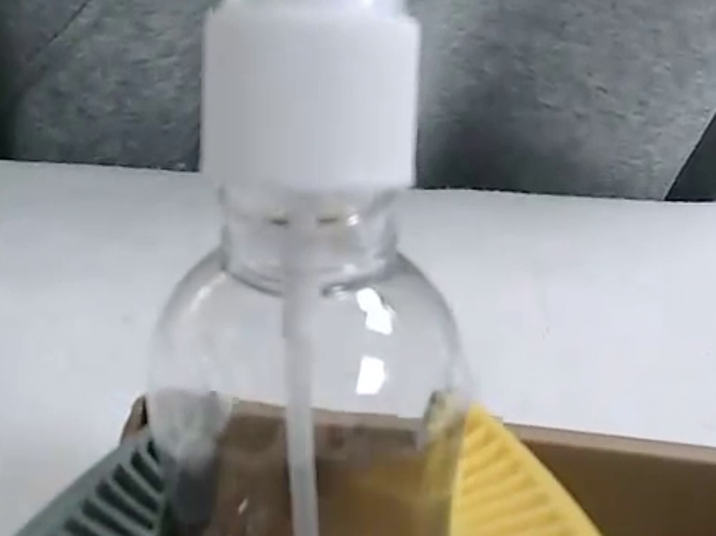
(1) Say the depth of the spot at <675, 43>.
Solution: 31.7 cm.
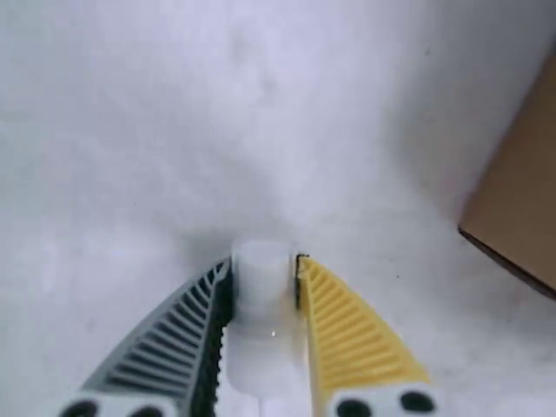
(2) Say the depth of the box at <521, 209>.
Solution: 10.8 cm.
